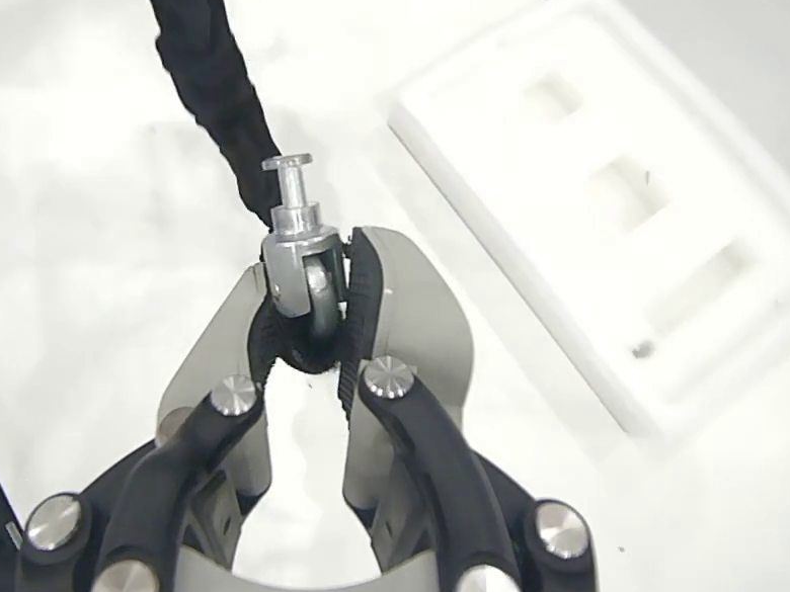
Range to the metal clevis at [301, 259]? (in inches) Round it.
It's 4 inches away.

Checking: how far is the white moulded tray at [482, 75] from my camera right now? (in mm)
Roughly 386 millimetres from the viewpoint.

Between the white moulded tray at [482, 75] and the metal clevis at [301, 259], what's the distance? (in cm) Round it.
It's about 34 centimetres.

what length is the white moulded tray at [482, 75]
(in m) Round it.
Estimated 0.32 metres.

